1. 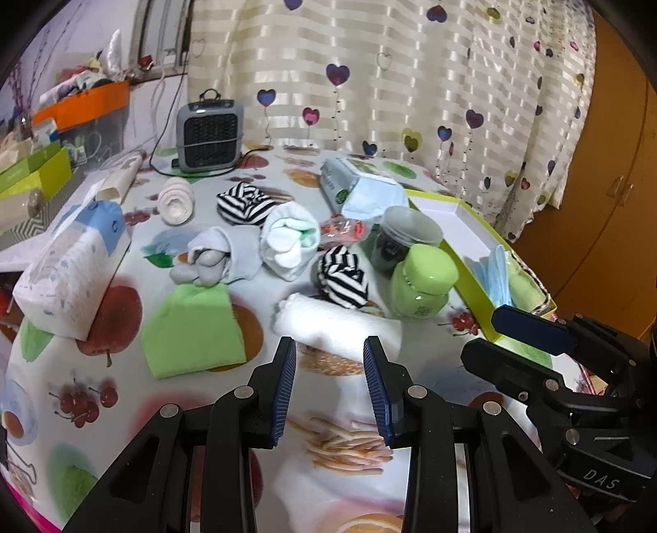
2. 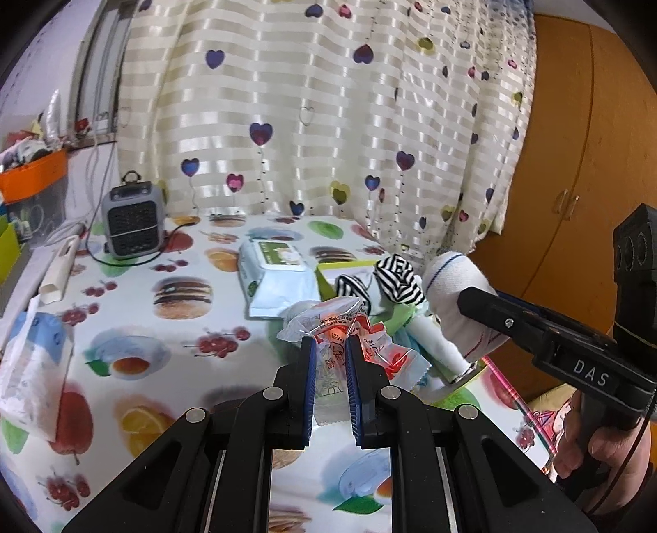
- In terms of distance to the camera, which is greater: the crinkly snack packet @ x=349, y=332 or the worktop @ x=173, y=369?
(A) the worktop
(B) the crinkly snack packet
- A
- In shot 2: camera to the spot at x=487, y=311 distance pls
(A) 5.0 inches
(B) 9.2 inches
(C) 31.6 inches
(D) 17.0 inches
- A
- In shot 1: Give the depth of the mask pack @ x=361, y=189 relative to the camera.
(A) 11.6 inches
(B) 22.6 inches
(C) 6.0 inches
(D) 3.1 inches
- A
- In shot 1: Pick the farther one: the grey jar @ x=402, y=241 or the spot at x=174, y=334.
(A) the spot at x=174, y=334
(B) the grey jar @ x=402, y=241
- B
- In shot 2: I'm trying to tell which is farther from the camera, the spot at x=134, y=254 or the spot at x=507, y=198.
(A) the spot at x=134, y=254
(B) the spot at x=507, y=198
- B
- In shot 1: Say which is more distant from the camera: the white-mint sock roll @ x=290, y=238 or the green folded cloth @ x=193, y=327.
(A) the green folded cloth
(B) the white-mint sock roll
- B
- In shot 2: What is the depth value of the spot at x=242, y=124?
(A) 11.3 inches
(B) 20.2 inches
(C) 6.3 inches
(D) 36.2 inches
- B
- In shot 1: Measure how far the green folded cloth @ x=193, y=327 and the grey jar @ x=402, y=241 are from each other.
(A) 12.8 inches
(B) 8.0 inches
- B
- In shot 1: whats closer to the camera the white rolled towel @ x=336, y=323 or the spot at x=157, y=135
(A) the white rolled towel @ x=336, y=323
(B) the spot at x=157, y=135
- A
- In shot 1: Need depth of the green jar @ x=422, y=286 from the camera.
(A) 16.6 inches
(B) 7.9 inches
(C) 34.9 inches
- B
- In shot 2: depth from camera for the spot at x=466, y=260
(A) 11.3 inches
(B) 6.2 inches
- B
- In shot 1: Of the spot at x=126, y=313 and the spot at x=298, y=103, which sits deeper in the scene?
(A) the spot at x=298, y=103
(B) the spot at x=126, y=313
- A
